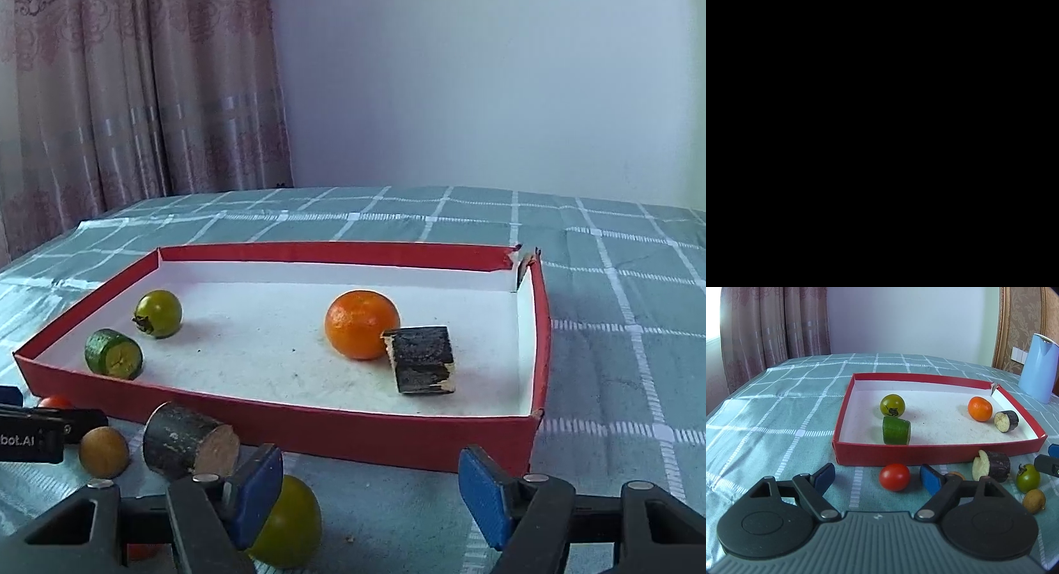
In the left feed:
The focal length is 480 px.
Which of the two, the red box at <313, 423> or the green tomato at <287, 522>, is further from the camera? the red box
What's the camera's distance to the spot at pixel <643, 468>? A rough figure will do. 178 mm
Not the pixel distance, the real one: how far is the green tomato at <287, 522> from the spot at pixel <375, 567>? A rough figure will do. 39 mm
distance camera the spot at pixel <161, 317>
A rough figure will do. 317 mm
